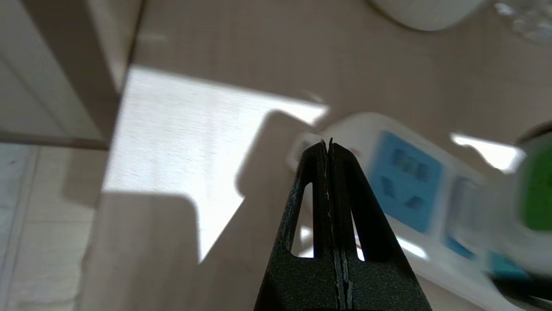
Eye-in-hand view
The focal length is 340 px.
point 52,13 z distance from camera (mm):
119
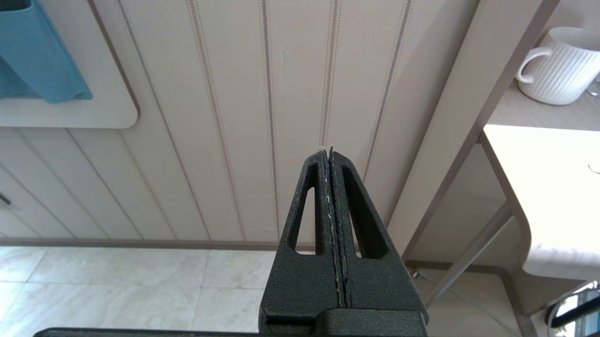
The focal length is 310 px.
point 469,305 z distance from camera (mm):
984
